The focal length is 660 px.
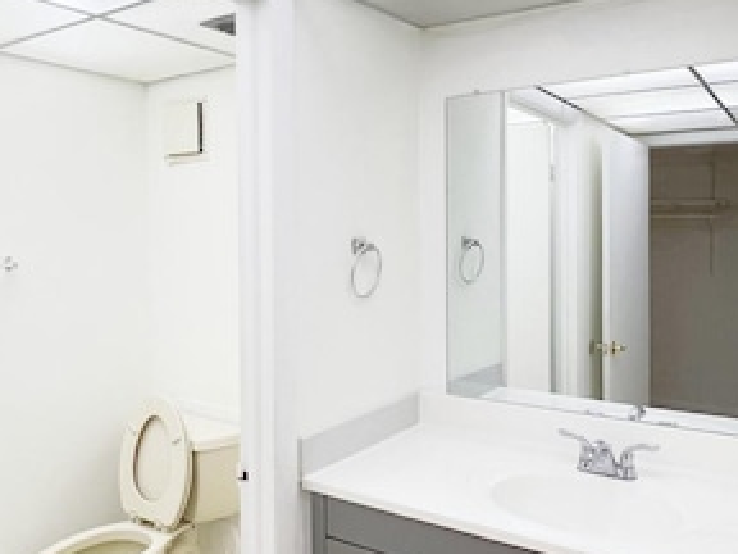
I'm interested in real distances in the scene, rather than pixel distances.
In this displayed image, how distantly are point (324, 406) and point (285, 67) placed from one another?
892 millimetres

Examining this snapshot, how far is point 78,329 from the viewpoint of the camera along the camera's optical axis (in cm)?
278

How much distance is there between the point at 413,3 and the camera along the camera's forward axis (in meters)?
1.87

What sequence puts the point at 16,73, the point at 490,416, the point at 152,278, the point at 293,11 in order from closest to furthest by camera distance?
the point at 293,11 → the point at 490,416 → the point at 16,73 → the point at 152,278

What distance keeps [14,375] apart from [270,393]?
1387 mm

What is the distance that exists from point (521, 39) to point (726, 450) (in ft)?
4.21

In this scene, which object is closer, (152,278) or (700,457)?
(700,457)

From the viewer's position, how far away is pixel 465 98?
2.08 m

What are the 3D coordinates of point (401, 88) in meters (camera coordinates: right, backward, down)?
(0.11, -2.07, -0.60)

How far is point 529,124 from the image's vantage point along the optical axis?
2.03m

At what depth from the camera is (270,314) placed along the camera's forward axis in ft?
5.55

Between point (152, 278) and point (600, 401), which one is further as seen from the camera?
point (152, 278)

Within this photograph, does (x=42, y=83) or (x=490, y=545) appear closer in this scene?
(x=490, y=545)

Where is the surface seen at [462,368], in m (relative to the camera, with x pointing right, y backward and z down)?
(0.31, -2.13, 0.29)

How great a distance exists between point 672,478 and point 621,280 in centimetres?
57

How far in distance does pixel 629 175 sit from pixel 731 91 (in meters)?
0.35

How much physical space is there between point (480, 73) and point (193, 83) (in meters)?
1.27

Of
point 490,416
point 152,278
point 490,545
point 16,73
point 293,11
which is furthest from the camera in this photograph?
point 152,278

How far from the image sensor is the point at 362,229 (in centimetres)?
194

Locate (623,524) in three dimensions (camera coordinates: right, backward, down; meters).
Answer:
(0.62, -1.57, 0.59)

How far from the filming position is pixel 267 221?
168 cm

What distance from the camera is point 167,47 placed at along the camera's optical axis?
7.81 feet

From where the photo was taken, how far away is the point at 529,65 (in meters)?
1.95
